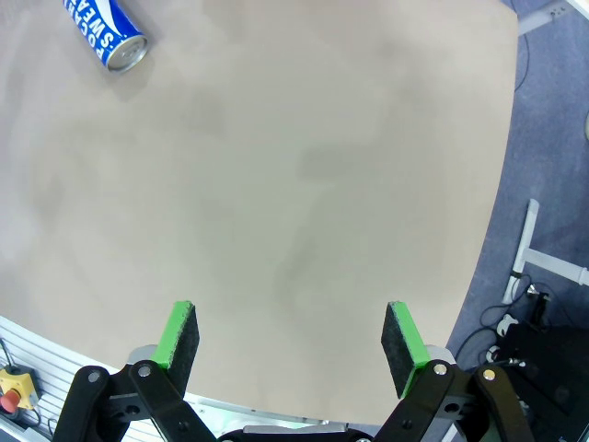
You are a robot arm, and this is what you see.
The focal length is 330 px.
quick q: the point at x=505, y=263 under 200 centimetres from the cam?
Yes.
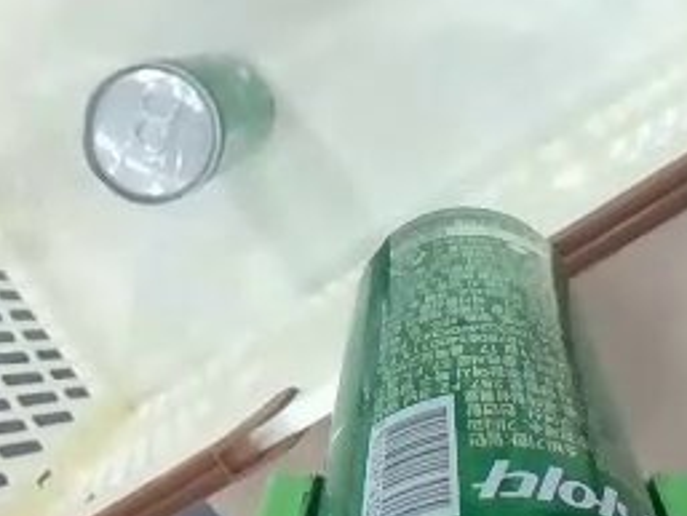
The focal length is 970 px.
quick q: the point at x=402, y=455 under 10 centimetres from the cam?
No.
